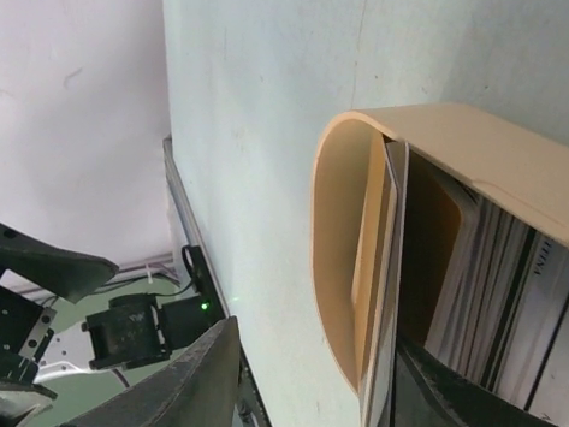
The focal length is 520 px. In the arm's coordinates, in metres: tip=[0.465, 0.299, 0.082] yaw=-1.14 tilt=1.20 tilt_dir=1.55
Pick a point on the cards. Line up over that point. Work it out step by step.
Cards: at (387, 272)
Spot straight below the gripper: (493, 282)
Gap right in the picture ≈ 0.017 m (as if seen from straight overhead; perspective puts the point's pixel left of the landing spot)
Gap up in the picture ≈ 0.023 m
Picture right, in the arm's axes = (cos(yaw), sin(yaw)) = (cos(-1.14), sin(-1.14)) = (0.418, -0.909)
Picture up, in the arm's axes = (-sin(yaw), cos(yaw)) = (0.909, 0.418)
Move = gap right × picture right + gap up × picture up = 0.017 × (0.418, -0.909) + 0.023 × (0.909, 0.418) = (0.028, -0.006) m
New position = tip + move = (0.465, 0.299) + (0.028, -0.006) = (0.493, 0.293) m
Distance to move = √(0.028² + (-0.006)²) = 0.029 m
Lined up to begin with (within 0.02 m)? 0.029 ≥ 0.02, so no
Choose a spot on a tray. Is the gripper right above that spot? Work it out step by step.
Tray: at (568, 196)
Spot straight below the gripper: (493, 282)
Gap right in the picture ≈ 0.046 m
Gap up in the picture ≈ 0.049 m
Picture right, in the arm's axes = (cos(yaw), sin(yaw)) = (cos(-1.14), sin(-1.14)) = (0.418, -0.909)
Picture up, in the arm's axes = (-sin(yaw), cos(yaw)) = (0.909, 0.418)
Move = gap right × picture right + gap up × picture up = 0.046 × (0.418, -0.909) + 0.049 × (0.909, 0.418) = (0.064, -0.021) m
New position = tip + move = (0.465, 0.299) + (0.064, -0.021) = (0.529, 0.278) m
Distance to move = √(0.064² + (-0.021)²) = 0.067 m
Lined up (within 0.02 m)? 0.067 ≥ 0.02, so no
